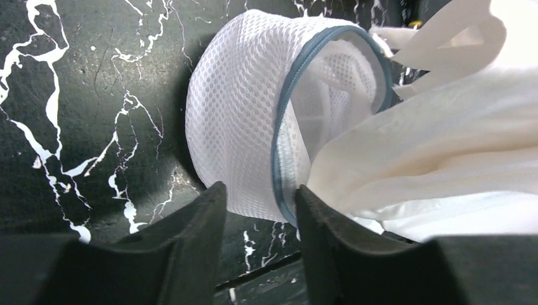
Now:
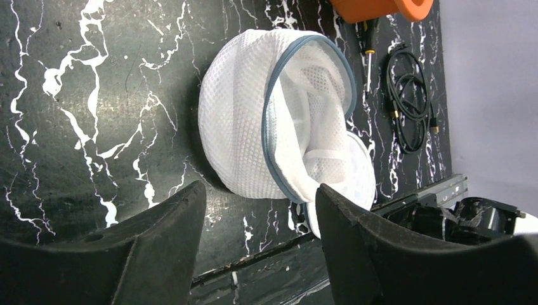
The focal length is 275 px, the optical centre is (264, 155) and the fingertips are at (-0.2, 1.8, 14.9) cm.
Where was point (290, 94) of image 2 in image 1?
[307, 84]
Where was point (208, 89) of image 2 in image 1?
[196, 93]
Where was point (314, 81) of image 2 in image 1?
[337, 72]
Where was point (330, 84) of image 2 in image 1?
[358, 78]
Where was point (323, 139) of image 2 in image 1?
[344, 142]
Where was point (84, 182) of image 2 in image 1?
[48, 206]
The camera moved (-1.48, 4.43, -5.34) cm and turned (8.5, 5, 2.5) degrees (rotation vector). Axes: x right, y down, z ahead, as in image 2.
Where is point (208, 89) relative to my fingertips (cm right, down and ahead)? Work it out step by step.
In image 1: (196, 93)
Lens distortion: small
Without the rotation = (196, 93) rotated by (-8.5, -5, -2.5) degrees = (170, 137)
Parallax in y = 137 - 89 = 48 px
Pixels from centre = 137 - 155 = -18 px
Depth = (focal length * move down - pixels from centre * move ahead) / parallax = (275 * 4.43 - (-18) * (-5.34)) / 48 = (1218.25 - 96.12) / 48 = 1122.13 / 48 = 23.4 cm
Right of the camera = (x - centre x) * depth / focal length = (208 - 264) * 23.4 / 275 = -4.8 cm
Down from the camera = (y - centre y) * depth / focal length = (89 - 155) * 23.4 / 275 = -5.6 cm
From the fingertips = (right, down, depth) - fingertips = (-4.8, -5.6, 23.4) - (-0.2, 1.8, 14.9) = (-4.6, -7.4, 8.5) cm
Between the fingers? no
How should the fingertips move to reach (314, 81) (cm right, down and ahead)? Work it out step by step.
In image 1: (337, 72)
Lens distortion: small
Without the rotation = (337, 72) rotated by (-8.5, -5, -2.5) degrees = (307, 114)
Parallax in y = 114 - 81 = 33 px
Pixels from centre = 114 - 155 = -41 px
Depth = (focal length * move down - pixels from centre * move ahead) / parallax = (275 * 4.43 - (-41) * (-5.34)) / 33 = (1218.25 - 218.94) / 33 = 999.31 / 33 = 30.3 cm
Right of the camera = (x - centre x) * depth / focal length = (314 - 264) * 30.3 / 275 = 5.5 cm
Down from the camera = (y - centre y) * depth / focal length = (81 - 155) * 30.3 / 275 = -8.2 cm
From the fingertips = (right, down, depth) - fingertips = (5.5, -8.2, 30.3) - (-0.2, 1.8, 14.9) = (5.7, -10.0, 15.4) cm
Between the fingers? no
